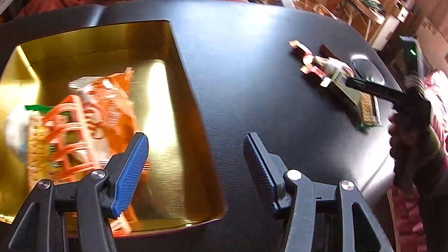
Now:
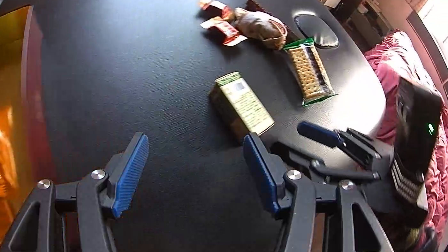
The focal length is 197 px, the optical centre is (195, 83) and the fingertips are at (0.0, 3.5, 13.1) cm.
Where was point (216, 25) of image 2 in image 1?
[311, 70]
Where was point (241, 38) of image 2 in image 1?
[328, 80]
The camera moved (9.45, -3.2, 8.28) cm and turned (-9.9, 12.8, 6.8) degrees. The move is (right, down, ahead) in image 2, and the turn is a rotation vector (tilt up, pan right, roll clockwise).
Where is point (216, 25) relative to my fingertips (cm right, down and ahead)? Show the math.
Match in image 1: (311, 70)
Lens distortion: too large to triangulate
Depth ≈ 27.4 cm
Right of the camera ≈ 3.0 cm
Down from the camera ≈ -8.4 cm
From the fingertips = (right, down, depth) - fingertips = (3.0, -8.4, 27.4) - (0.0, 3.5, 13.1) = (3.0, -11.9, 14.3) cm
If I closed now, would that point be between the fingertips? no
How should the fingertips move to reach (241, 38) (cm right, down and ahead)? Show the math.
Match in image 1: (328, 80)
Lens distortion: too large to triangulate
Depth ≈ 27.6 cm
Right of the camera ≈ 6.8 cm
Down from the camera ≈ -6.7 cm
From the fingertips = (right, down, depth) - fingertips = (6.8, -6.7, 27.6) - (0.0, 3.5, 13.1) = (6.8, -10.2, 14.5) cm
If I closed now, would that point be between the fingertips? no
